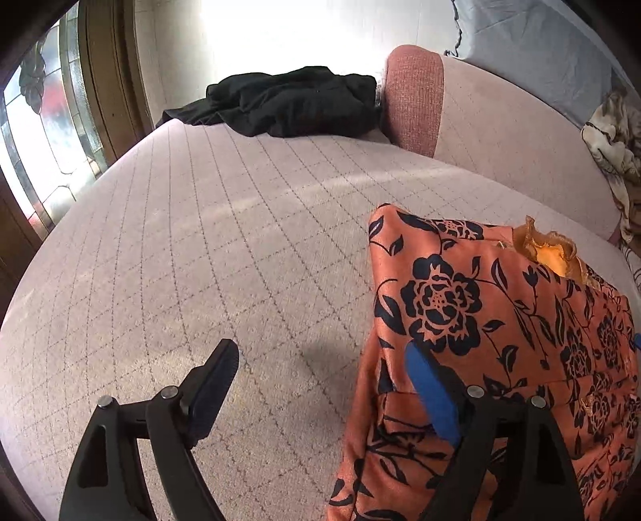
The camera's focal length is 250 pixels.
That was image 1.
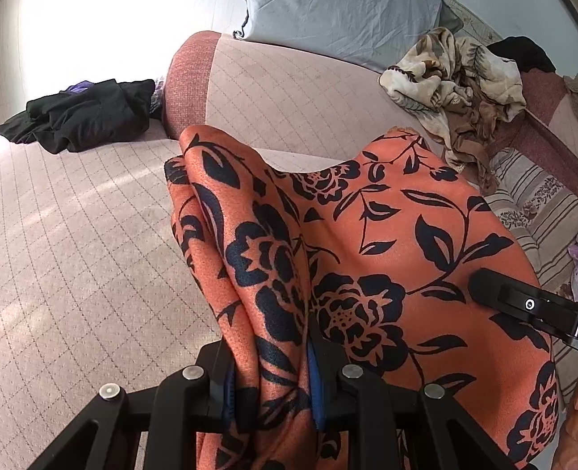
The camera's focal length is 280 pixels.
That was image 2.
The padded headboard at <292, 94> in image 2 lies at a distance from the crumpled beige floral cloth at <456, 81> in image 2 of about 51.5 cm.
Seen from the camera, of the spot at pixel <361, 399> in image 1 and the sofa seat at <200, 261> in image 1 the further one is the sofa seat at <200, 261> in image 1.
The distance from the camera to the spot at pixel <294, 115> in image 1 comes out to 29.1 cm.
